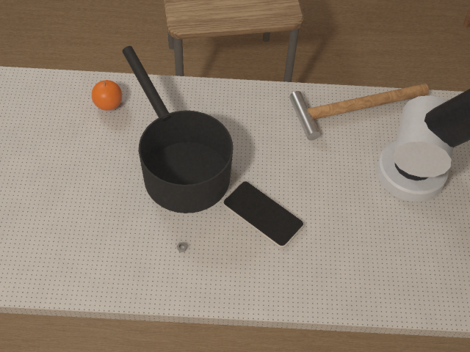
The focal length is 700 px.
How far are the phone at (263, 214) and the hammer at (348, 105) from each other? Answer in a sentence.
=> They're about 0.31 metres apart.
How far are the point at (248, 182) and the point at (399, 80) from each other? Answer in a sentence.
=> They're about 1.58 metres apart.
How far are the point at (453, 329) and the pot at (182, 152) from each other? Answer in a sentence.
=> They're about 0.59 metres apart.
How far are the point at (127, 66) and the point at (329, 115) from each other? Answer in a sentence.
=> They're about 1.47 metres apart.
